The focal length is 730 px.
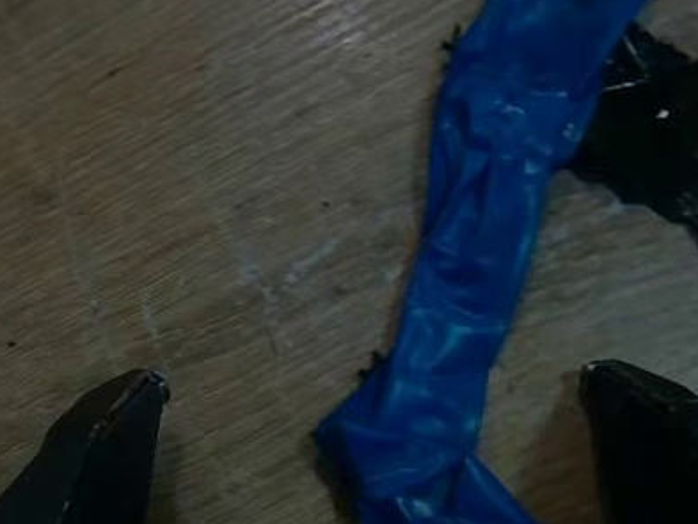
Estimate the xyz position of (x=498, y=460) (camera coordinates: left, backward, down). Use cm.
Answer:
(-2.2, -10.5, 2.9)

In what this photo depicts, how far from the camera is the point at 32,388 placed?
0.382 ft

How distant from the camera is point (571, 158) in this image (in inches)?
4.59

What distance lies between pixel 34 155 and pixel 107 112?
15 millimetres

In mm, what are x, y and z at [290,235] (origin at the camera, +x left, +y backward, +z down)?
(10, -120, -4)

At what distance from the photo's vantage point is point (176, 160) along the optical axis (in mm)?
126

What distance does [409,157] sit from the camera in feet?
0.400

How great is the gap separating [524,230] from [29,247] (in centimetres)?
8.3

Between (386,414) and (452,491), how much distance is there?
1.3 centimetres

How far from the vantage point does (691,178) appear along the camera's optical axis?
114 mm

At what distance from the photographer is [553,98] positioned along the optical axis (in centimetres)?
11.6

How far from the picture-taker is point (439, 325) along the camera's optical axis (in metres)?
0.104

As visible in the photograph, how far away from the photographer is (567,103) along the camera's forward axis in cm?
11.6

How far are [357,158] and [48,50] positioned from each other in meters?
0.065

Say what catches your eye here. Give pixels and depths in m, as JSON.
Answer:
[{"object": "blue plastic strip", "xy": [485, 318], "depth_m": 0.104}]
